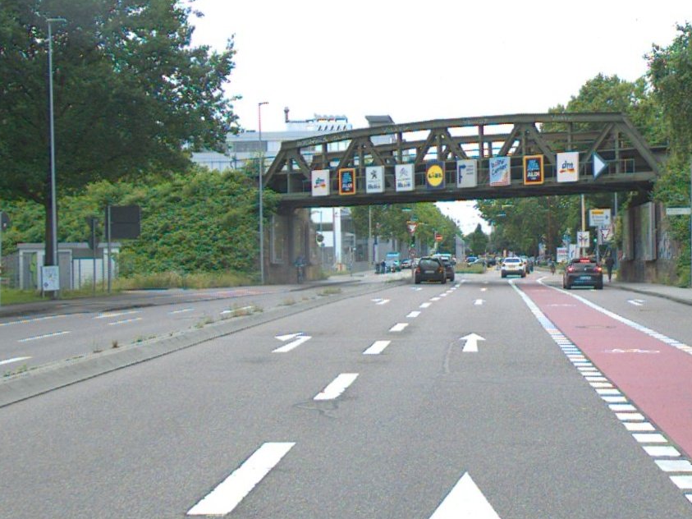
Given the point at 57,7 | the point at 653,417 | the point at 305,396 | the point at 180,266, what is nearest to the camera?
the point at 653,417

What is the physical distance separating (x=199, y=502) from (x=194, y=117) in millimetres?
48163

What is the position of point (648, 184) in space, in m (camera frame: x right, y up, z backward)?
(16.26, 3.86, -70.15)

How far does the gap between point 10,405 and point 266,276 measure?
65.5m

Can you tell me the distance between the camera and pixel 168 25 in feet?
177

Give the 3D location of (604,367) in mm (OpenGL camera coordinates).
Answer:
(3458, -1381, -17554)

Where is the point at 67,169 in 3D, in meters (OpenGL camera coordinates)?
(-11.16, 3.48, -55.28)

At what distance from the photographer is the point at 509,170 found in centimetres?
7185

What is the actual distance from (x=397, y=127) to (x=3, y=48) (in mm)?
28834

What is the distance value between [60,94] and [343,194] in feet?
89.3

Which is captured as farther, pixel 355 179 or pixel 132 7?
pixel 355 179

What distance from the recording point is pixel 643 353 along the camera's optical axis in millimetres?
19762

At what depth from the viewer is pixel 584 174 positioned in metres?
69.3

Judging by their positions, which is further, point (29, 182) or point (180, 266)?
point (180, 266)

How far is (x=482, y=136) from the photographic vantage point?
241 ft

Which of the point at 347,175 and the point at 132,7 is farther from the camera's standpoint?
the point at 347,175

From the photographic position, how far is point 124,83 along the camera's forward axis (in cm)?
5336

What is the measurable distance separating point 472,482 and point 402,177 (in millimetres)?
67898

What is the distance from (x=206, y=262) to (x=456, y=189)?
585 inches

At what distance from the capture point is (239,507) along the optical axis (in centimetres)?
814

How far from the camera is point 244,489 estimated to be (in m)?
8.82

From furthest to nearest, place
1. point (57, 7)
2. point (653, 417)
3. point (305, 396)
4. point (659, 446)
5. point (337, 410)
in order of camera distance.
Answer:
1. point (57, 7)
2. point (305, 396)
3. point (337, 410)
4. point (653, 417)
5. point (659, 446)

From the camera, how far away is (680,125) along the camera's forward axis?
118 ft
